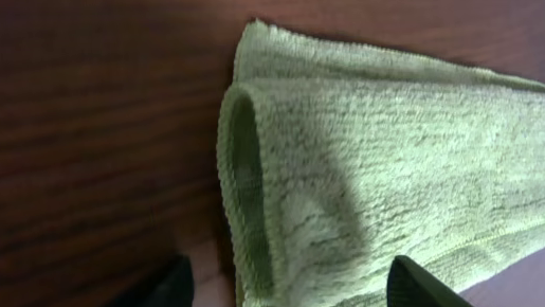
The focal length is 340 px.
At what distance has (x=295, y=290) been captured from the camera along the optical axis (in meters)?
0.105

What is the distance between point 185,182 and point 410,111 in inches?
3.29

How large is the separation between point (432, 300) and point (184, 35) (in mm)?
97

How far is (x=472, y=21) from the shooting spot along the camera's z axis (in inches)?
8.02

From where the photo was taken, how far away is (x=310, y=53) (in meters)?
0.128

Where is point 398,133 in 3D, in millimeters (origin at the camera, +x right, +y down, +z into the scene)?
(46, -7, 123)

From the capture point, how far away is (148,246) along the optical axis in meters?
0.100

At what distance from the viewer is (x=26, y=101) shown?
0.086 metres

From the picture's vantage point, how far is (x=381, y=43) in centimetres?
15.7

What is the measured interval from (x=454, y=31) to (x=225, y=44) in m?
0.147

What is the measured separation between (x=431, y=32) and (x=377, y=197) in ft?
0.364

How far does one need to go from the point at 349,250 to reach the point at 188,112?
0.069 metres

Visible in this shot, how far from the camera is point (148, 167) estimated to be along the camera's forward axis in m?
0.101

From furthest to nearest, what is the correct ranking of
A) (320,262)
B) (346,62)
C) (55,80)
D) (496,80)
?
1. (496,80)
2. (346,62)
3. (320,262)
4. (55,80)

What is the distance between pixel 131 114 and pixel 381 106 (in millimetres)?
80

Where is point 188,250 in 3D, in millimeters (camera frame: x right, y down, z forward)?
(-25, 30, 106)

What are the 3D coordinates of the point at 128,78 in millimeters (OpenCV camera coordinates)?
(-41, -21, 98)

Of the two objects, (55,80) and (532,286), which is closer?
(55,80)

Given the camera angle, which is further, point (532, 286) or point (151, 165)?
point (532, 286)

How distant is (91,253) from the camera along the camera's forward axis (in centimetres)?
9.2

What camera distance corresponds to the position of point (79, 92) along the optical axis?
0.301ft

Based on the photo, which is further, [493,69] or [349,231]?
[493,69]

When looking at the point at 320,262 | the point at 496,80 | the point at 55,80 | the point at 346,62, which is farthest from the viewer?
the point at 496,80
